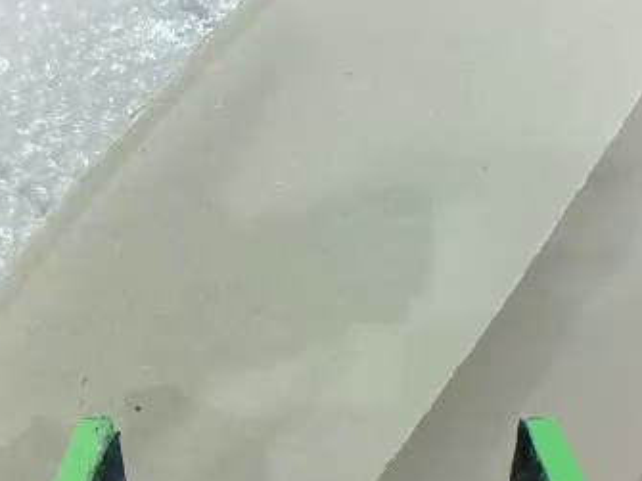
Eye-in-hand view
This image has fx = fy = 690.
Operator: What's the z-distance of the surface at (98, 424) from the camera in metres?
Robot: about 0.132 meters
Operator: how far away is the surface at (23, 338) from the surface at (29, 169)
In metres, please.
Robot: about 0.108 meters
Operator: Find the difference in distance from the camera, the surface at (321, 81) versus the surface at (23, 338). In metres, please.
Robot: about 0.028 meters
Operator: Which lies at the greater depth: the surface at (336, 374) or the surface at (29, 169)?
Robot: the surface at (29, 169)
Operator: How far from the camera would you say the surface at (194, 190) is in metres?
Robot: about 0.154 meters
